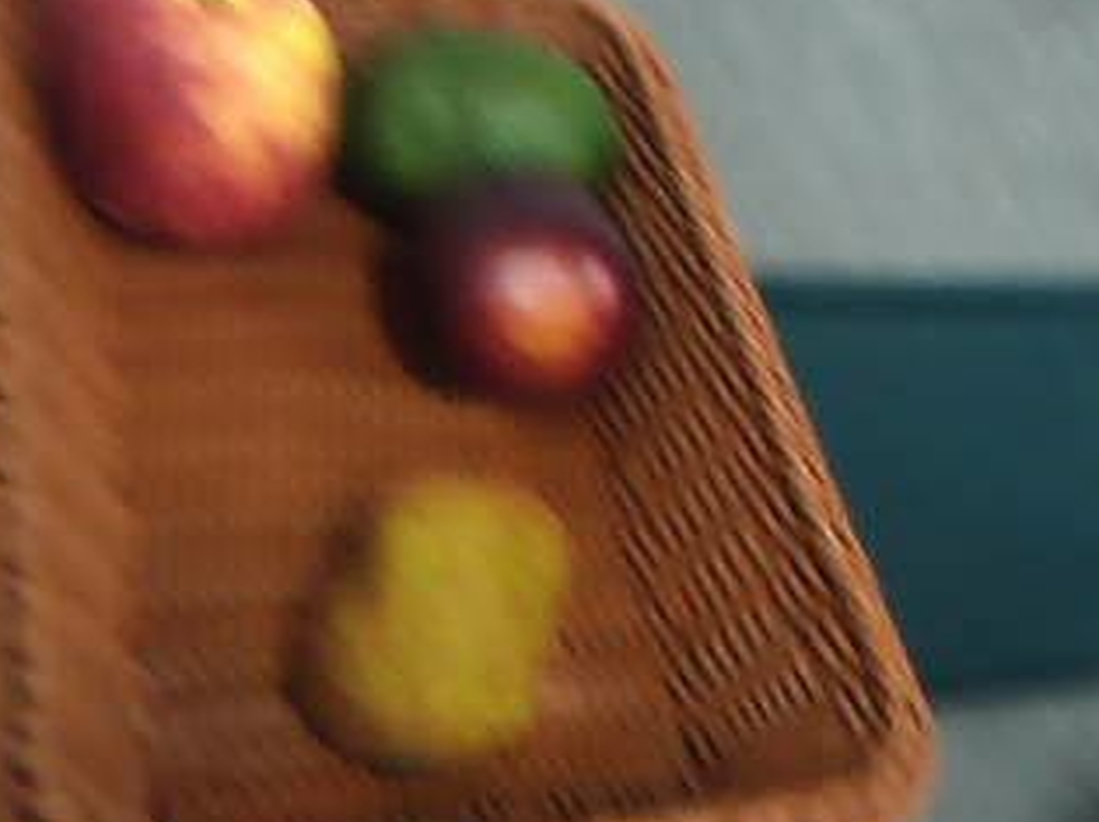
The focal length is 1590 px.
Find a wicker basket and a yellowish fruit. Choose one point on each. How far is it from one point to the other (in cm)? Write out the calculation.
Wicker basket: at (89, 750), depth ≈ 30.9 cm
Yellowish fruit: at (428, 617), depth ≈ 33.4 cm
Difference across the image ≈ 6.6 cm
Depth difference = 33.4 - 30.9 = 2.5 cm
Total distance = sqrt(difference across the image^2 + depth difference^2) = sqrt(6.6^2 + 2.5^2) = 7.1 cm
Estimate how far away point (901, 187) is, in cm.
58.9
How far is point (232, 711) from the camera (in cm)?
35.7
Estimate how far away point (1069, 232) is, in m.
0.61
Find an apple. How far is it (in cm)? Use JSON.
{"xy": [190, 82], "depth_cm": 38.2}
